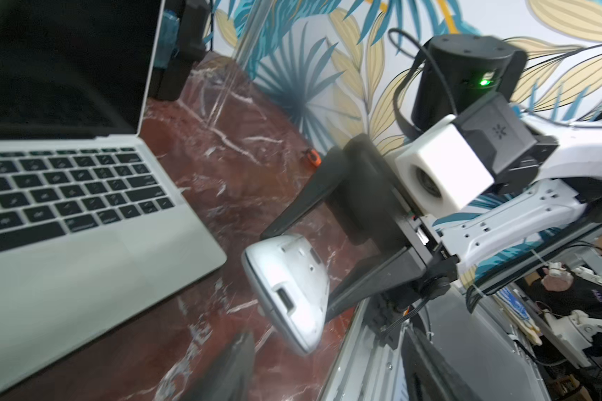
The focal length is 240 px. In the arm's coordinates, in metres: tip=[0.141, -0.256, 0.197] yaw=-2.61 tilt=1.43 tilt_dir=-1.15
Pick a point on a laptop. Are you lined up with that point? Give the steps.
Laptop: at (98, 240)
Where the gripper would land, going straight down: (316, 344)
Gap right in the image ≈ -0.130 m
Gap up in the image ≈ 0.116 m
Image right, in the arm's axes = (cos(yaw), sin(yaw)) = (cos(-2.61), sin(-2.61)) = (-0.862, -0.507)
Image up, in the arm's axes = (-sin(yaw), cos(yaw)) = (0.507, -0.862)
Move = gap right * image right + gap up * image up = -0.130 * (-0.862, -0.507) + 0.116 * (0.507, -0.862) = (0.171, -0.034) m
Goal = tip + move = (0.141, -0.256) + (0.171, -0.034) = (0.312, -0.290) m
Distance to move = sqrt(0.171^2 + (-0.034)^2) = 0.174 m
Lined up (within 0.02 m)? 0.174 >= 0.02, so no
